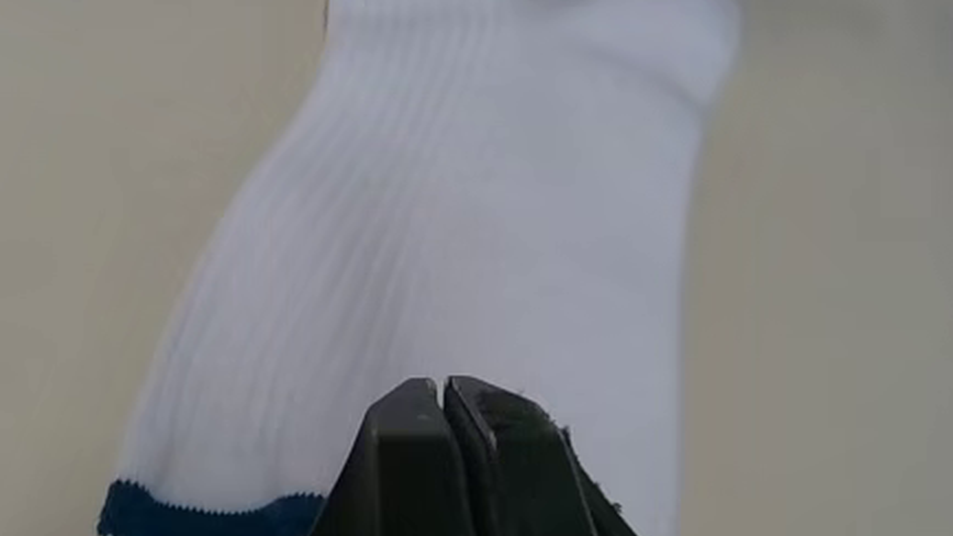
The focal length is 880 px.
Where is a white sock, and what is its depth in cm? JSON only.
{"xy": [464, 207], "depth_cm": 15.7}
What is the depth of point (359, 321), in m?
0.14
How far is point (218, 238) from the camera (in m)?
0.15
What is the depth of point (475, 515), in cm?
6.9
